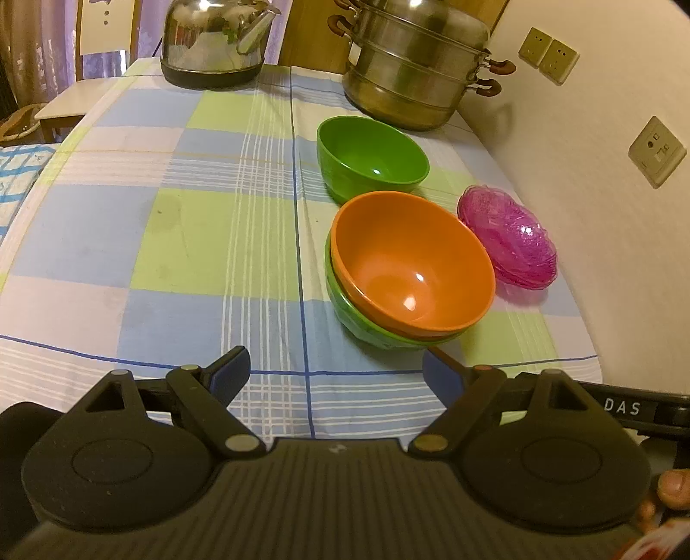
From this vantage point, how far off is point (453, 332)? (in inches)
9.0 in

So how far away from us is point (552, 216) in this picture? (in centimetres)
51.6 cm

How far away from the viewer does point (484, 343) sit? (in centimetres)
34.8 cm

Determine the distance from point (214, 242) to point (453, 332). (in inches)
10.1 in

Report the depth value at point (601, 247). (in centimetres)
40.4 cm

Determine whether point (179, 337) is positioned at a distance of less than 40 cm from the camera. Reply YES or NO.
YES

